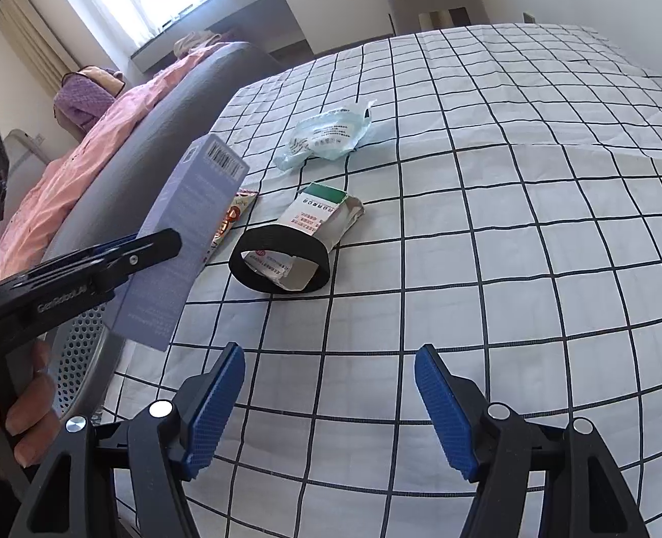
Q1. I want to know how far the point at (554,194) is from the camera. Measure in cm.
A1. 17.4

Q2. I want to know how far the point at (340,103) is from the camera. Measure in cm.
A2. 34.3

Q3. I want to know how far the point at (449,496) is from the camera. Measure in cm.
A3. 11.3

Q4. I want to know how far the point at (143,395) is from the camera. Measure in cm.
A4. 21.4

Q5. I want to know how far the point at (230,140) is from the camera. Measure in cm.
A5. 39.1

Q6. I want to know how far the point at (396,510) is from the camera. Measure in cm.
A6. 11.8

